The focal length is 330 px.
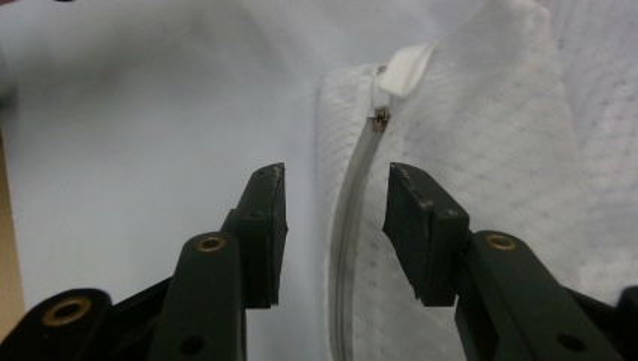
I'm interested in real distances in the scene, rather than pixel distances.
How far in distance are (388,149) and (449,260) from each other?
0.312 feet

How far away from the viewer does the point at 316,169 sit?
169mm

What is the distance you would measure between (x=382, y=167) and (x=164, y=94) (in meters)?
0.150

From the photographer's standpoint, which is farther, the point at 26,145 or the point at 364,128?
the point at 26,145

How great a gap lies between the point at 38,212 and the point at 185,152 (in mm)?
91

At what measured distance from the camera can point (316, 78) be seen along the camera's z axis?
0.646 feet

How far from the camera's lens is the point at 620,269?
12.8 cm

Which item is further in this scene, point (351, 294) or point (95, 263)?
point (95, 263)

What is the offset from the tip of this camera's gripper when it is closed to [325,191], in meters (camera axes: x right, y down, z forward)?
(-0.005, -0.001, 0.048)

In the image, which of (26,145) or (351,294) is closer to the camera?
(351,294)

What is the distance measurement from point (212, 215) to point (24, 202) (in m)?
0.122

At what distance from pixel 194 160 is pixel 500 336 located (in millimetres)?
169

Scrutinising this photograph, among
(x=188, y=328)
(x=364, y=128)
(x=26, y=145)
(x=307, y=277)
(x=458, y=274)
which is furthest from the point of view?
(x=26, y=145)

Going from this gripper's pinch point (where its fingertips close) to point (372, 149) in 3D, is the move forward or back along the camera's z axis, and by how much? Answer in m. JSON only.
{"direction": "forward", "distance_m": 0.053}

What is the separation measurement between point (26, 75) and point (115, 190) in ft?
0.480

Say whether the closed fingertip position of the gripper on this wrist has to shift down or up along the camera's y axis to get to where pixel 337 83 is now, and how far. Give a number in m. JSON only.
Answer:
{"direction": "up", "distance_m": 0.062}

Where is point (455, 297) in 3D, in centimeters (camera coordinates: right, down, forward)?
(3.2, 2.7, 7.6)

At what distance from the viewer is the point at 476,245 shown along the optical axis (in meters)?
0.069

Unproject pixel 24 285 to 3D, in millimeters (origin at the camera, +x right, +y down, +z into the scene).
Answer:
(-151, 54, 167)

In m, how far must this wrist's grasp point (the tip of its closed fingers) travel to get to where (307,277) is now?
0.052

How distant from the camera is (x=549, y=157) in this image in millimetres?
147

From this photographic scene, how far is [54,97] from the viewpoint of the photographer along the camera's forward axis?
0.229m

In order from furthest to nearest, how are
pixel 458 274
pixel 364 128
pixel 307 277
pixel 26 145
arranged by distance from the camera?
pixel 26 145
pixel 364 128
pixel 307 277
pixel 458 274

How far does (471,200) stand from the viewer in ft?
0.454

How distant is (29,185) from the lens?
197mm

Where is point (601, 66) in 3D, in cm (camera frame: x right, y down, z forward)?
(14.8, -5.9, 17.0)

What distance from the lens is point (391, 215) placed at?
9.7cm
